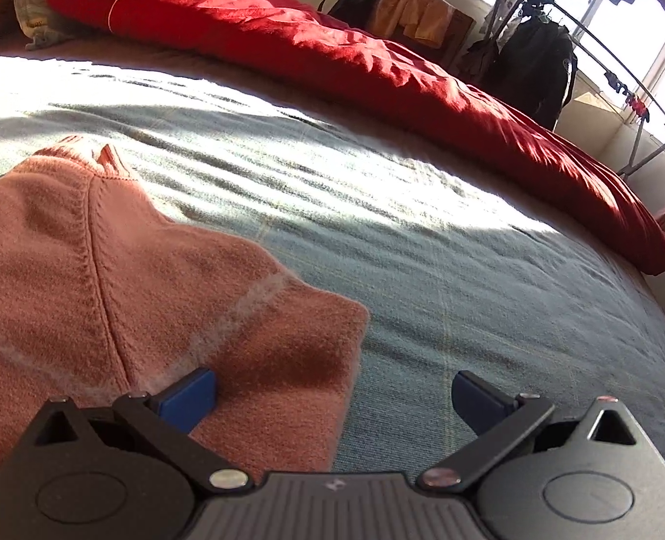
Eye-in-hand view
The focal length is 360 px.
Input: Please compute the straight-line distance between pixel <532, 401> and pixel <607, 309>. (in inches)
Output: 21.2 inches
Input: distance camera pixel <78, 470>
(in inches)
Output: 2.0 inches
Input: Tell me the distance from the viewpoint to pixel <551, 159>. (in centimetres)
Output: 64.2 centimetres
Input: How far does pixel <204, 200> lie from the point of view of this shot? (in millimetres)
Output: 272 millimetres
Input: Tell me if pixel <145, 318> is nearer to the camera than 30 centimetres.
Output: yes
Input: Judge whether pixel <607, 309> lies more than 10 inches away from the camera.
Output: yes
